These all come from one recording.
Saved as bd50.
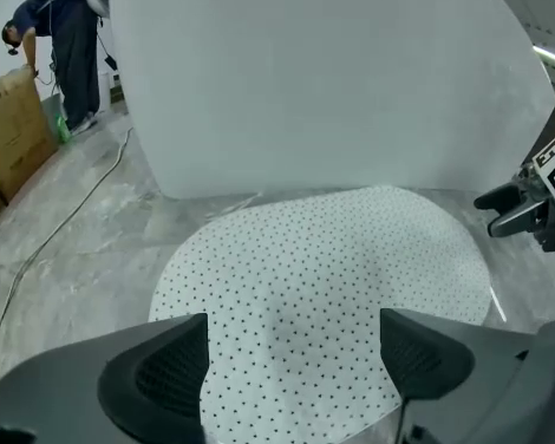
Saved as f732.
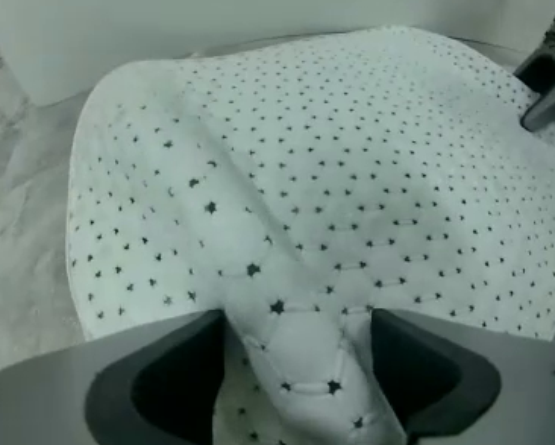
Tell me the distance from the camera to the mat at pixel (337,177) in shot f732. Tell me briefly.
That's 0.117 metres.
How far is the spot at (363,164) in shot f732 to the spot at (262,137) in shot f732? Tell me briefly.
I'd say 0.059 metres.
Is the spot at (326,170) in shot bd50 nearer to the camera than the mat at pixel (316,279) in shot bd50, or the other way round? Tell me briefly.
That's the mat at pixel (316,279) in shot bd50.
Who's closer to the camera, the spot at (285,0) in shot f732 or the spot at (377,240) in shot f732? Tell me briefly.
The spot at (377,240) in shot f732 is nearer.
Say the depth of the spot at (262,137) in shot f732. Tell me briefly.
Approximately 0.127 metres.
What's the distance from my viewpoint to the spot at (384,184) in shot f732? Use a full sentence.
The spot at (384,184) in shot f732 sits about 0.114 metres away.
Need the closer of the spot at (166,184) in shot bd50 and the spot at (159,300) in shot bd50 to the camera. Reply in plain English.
The spot at (159,300) in shot bd50, by the look of it.
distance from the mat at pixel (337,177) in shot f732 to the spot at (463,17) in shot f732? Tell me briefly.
~0.550 metres
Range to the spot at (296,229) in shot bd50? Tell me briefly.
Maybe 0.319 metres.
